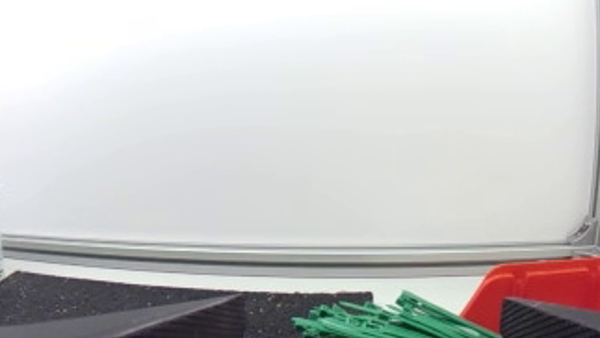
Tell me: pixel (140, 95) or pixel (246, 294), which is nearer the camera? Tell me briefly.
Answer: In the depth comparison of pixel (140, 95) and pixel (246, 294), the closer one is pixel (246, 294).
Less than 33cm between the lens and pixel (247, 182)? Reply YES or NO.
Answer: NO
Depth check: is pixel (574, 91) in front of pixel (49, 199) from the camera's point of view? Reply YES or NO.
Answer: YES
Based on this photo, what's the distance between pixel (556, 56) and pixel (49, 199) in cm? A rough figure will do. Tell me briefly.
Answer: Pixel (556, 56) and pixel (49, 199) sit about 92cm from each other.
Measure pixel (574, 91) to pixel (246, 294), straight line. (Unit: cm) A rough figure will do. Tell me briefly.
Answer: The segment joining pixel (574, 91) and pixel (246, 294) has a length of 57cm.
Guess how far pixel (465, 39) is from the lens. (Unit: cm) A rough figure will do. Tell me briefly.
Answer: Pixel (465, 39) appears at a camera distance of 57cm.
